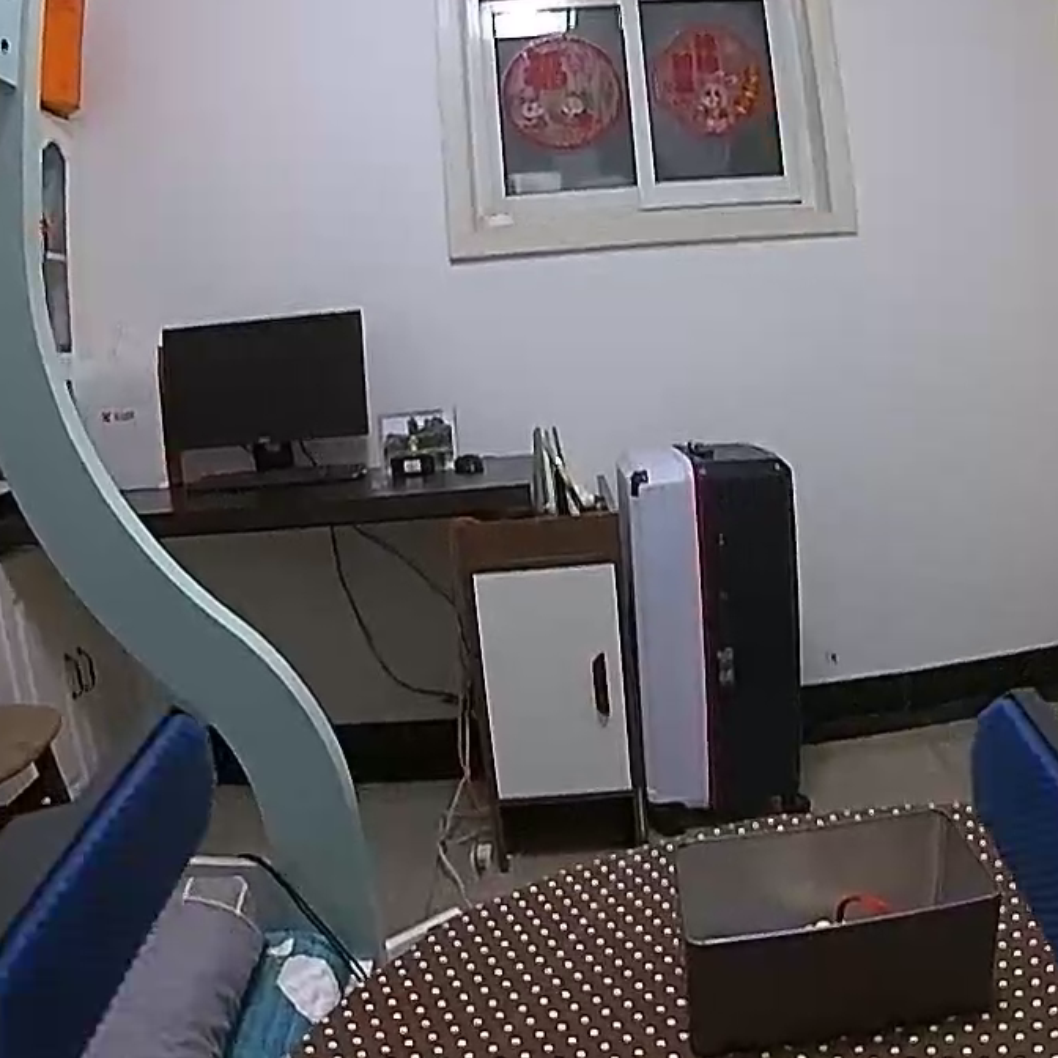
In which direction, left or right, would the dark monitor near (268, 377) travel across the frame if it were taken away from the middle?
Left
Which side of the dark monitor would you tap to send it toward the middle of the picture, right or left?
Left
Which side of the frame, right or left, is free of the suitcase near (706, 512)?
Left
